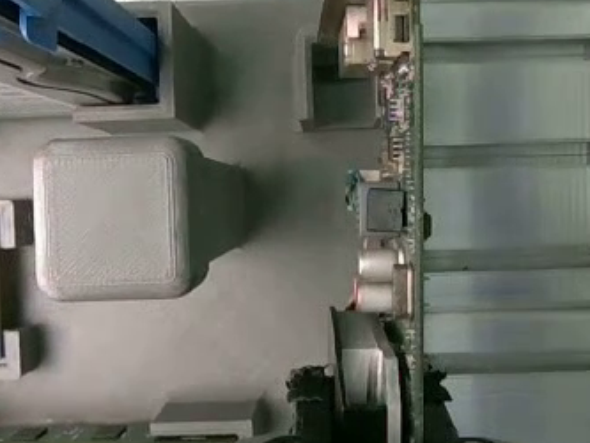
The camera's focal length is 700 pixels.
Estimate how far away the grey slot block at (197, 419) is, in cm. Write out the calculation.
Real size ≈ 3.7 cm
Opposite edges: (155, 419), (259, 419)
Size in the image = 259 − 155 = 104 px
Distance = focal length × real size / size in the image = 700 × 3.7 / 104 = 24.9 cm
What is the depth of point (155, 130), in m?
0.249
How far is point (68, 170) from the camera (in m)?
0.121
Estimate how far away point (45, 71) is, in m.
0.167
